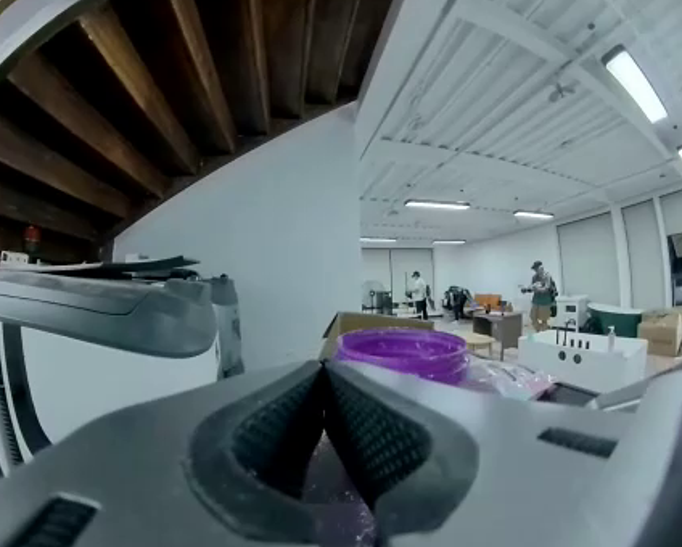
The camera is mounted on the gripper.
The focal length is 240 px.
Question: What's the z-distance of pixel (433, 137) from the camera? Measure in metres. No need to be exact.
Answer: Depth: 2.4 m.

Question: How much farther into the scene does pixel (523, 200) lie than pixel (425, 116)? Measure in metres. No need to be exact.
Answer: Around 2.0 m deeper.

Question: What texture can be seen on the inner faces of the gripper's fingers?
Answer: A dark, bumpy grid texture

Question: Which would the camera see as farther away: the wooden staircase at (168, 78) or pixel (406, 87)?
Answer: I think pixel (406, 87).

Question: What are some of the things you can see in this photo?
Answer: There is a purple tub, a cardboard box, dark wooden beams or steps overhead, a white sink-like unit, a desk, ceiling lights and people in the background.

Question: I want to know how far pixel (266, 79) is from the camera. Measure in metres. No need to be exact.
Answer: 1.0 m, roughly.

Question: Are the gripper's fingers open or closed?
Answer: The gripper looks closed, with its two fingers meeting at the tips.

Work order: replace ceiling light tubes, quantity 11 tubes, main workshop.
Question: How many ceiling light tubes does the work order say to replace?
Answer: The work order says to replace 11 tubes.

